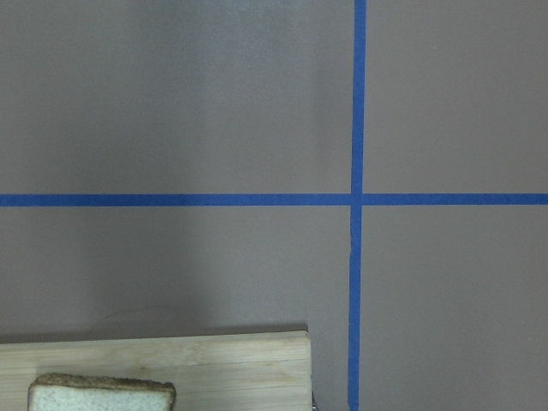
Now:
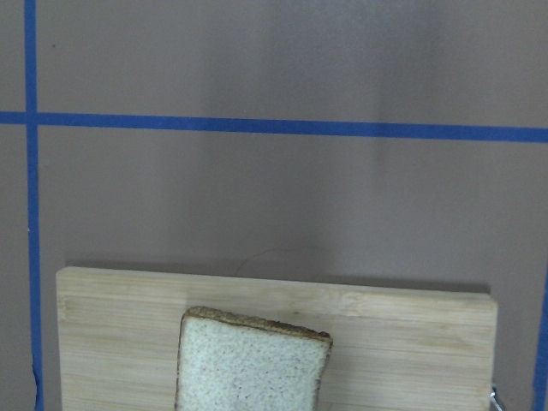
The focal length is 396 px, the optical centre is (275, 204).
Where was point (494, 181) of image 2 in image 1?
[302, 239]
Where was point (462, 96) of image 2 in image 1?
[272, 172]
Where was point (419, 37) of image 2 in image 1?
[234, 125]
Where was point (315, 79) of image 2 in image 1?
[149, 159]
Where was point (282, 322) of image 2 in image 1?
[130, 378]
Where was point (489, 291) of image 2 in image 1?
[307, 328]
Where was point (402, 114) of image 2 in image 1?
[225, 187]
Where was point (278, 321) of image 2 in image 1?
[127, 378]
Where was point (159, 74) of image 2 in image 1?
[1, 156]
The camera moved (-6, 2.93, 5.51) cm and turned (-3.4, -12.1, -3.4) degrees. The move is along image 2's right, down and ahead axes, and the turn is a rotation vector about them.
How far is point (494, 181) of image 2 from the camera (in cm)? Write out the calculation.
Match in image 1: (302, 239)
Lens distortion: small
Without the rotation = (302, 239) rotated by (3.4, 12.1, 3.4) degrees = (387, 220)
Disparity in x = 387 - 494 = -107 px
Pixels from centre = 387 - 275 = 112 px
Depth = (focal length × move right - pixels from centre × move ahead) / disparity = (396 × (-6) - 112 × 5.51) / (-107) = (-2376 - 617.12) / (-107) = -2993.12 / (-107) = 28.0 cm
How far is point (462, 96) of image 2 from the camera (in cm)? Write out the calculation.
Match in image 1: (272, 172)
Lens distortion: small
Without the rotation = (272, 172) rotated by (3.4, 12.1, 3.4) degrees = (360, 150)
Disparity in x = 360 - 462 = -102 px
Pixels from centre = 360 - 275 = 85 px
Depth = (focal length × move right - pixels from centre × move ahead) / disparity = (396 × (-6) - 85 × 5.51) / (-102) = (-2376 - 468.35) / (-102) = -2844.35 / (-102) = 27.9 cm
